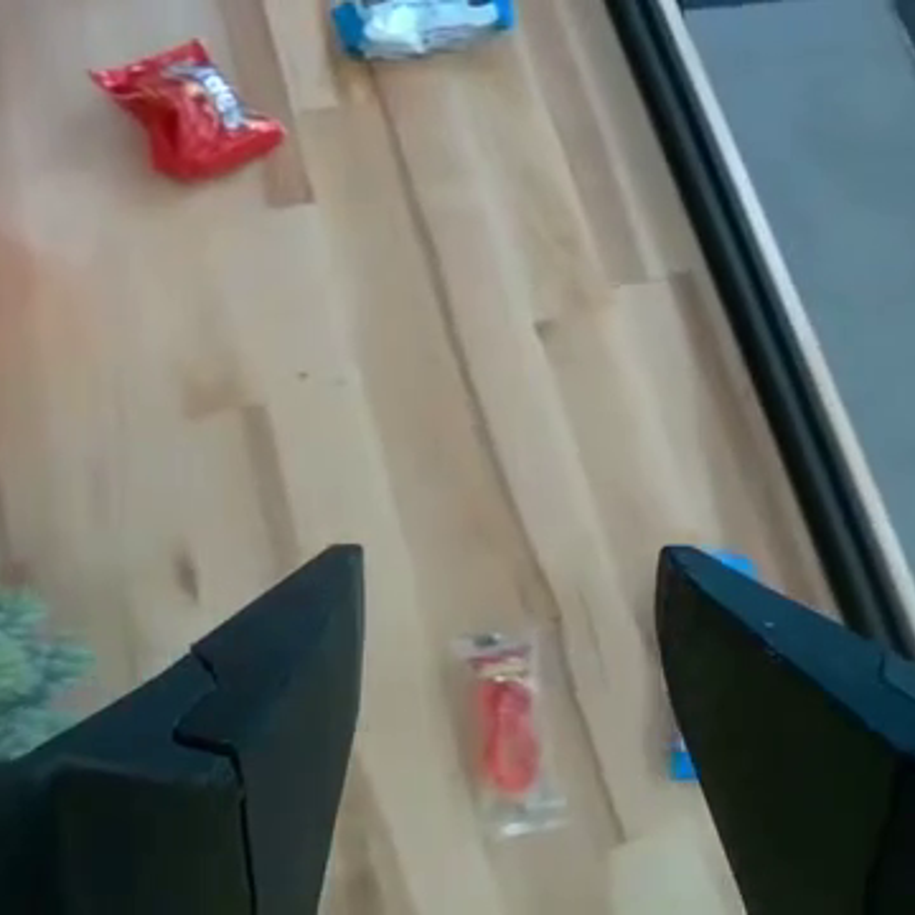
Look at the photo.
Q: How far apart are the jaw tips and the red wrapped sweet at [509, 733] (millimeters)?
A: 254
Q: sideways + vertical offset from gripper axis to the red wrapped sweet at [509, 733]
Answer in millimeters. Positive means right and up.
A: [13, -174]
